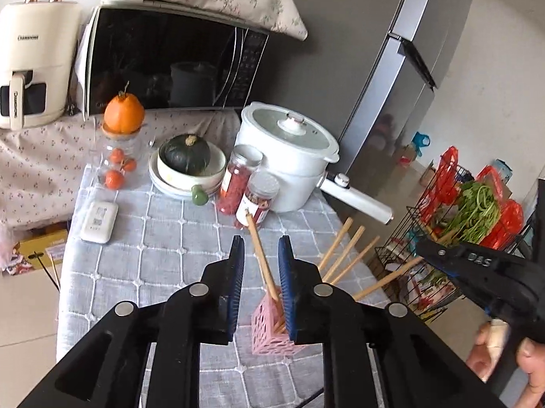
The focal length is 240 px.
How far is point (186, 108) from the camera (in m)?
0.59
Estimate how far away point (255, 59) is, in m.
0.62
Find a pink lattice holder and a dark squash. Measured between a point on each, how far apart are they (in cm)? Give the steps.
Pink lattice holder: pixel (266, 315), depth ~ 27.9 cm
Dark squash: pixel (185, 153), depth ~ 47.6 cm
Difference across the image ~ 28.2 cm
Depth difference = 47.6 - 27.9 = 19.7 cm
Total distance = sqrt(difference across the image**2 + depth difference**2) = sqrt(28.2**2 + 19.7**2) = 34.4 cm
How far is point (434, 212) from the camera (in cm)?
54.0
